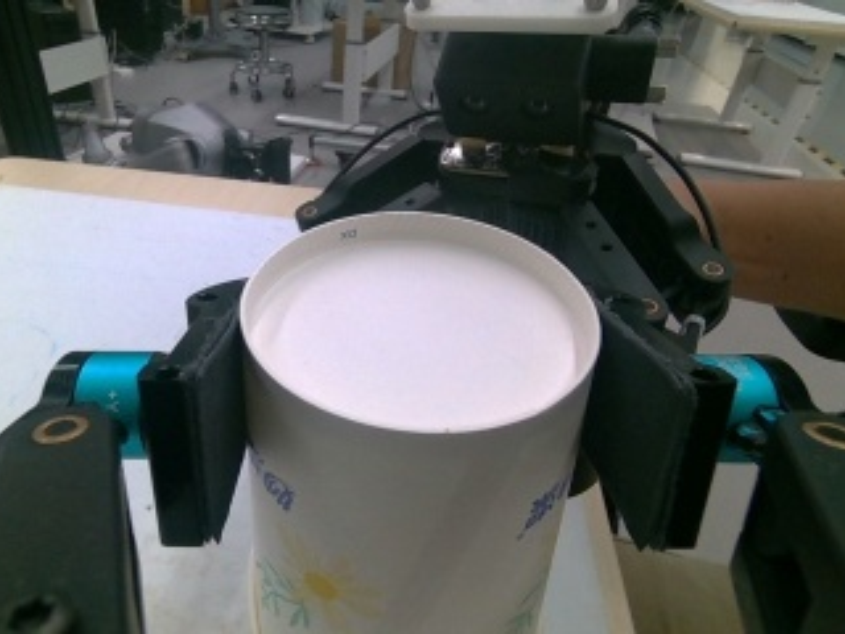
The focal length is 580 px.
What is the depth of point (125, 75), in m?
3.249
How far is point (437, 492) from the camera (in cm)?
7.2
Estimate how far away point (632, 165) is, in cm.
17.6
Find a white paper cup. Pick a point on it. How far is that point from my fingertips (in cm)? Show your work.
Where the fingertips would meet: pixel (405, 354), depth ~ 11.4 cm
White paper cup: pixel (421, 323), depth ~ 8.8 cm
Forward = object depth - fingertip depth = 8.8 - 11.4 = -2.6 cm
Right of the fingertips ~ 0.0 cm
Down from the fingertips ~ -0.6 cm
Total distance = sqrt(forward**2 + right**2 + down**2) = sqrt((-2.6)**2 + 0.0**2 + (-0.6)**2) = 2.7 cm
